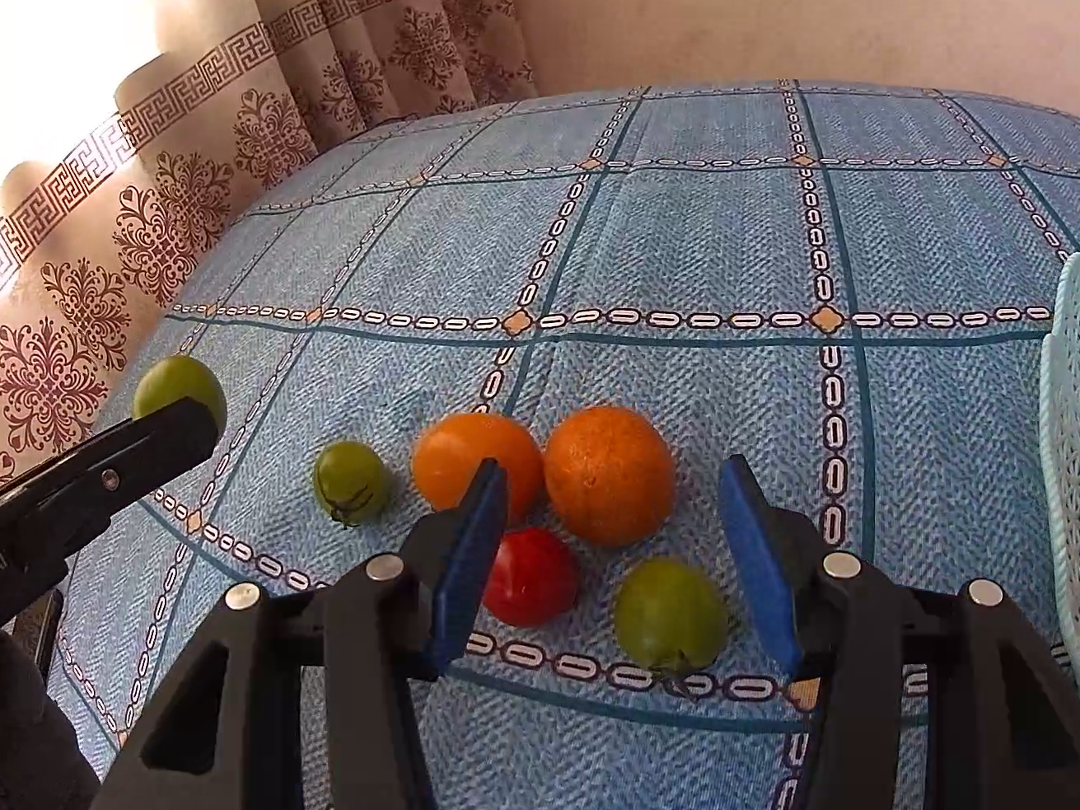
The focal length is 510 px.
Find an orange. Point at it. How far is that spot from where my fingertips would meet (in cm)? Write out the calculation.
Where the fingertips would meet: at (617, 479), depth ≈ 12.9 cm
Orange: at (610, 484), depth ≈ 12.7 cm
Forward = object depth - fingertip depth = 12.7 - 12.9 = -0.2 cm
Right of the fingertips ≈ -0.2 cm
Down from the fingertips ≈ 0.1 cm
Distance = √(forward² + right² + down²) = √((-0.2)² + (-0.2)² + 0.1²) = 0.3 cm
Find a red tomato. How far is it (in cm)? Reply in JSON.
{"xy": [533, 578], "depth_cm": 12.2}
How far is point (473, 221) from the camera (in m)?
0.28
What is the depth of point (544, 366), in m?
0.20
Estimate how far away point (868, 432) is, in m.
0.15
